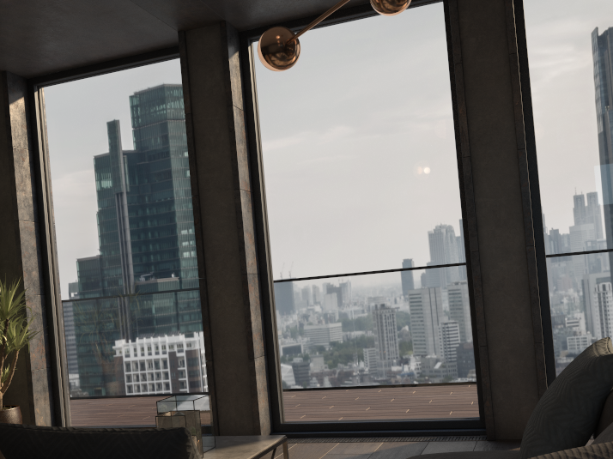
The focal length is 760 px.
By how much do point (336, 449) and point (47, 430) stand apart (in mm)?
3398

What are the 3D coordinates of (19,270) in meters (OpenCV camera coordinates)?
(-2.29, 0.32, 5.91)

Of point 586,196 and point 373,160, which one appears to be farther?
point 373,160

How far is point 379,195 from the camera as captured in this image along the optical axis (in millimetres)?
5389

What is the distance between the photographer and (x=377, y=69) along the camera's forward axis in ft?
17.9

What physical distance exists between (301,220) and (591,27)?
2.25 metres

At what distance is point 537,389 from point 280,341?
1.81 meters

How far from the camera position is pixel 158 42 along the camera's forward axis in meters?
5.78

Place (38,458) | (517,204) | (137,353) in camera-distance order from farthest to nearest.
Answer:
(137,353)
(517,204)
(38,458)

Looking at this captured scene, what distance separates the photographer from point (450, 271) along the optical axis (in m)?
5.21

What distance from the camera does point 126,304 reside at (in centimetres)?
594

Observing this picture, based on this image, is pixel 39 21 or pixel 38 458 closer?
pixel 38 458

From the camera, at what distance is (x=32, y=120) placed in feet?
20.5

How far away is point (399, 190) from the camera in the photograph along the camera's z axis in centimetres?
535

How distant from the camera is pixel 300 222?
5551 mm

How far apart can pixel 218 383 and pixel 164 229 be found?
4.29ft

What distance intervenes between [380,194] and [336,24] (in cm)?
126

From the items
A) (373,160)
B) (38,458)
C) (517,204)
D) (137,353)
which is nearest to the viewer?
(38,458)

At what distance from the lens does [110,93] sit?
608 centimetres

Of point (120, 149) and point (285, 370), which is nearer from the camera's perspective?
point (285, 370)

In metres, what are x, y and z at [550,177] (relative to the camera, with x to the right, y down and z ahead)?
(1.58, -0.33, 5.07)

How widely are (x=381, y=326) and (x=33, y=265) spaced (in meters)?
2.86

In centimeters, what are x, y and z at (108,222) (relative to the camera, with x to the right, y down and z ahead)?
(-159, -6, 603)
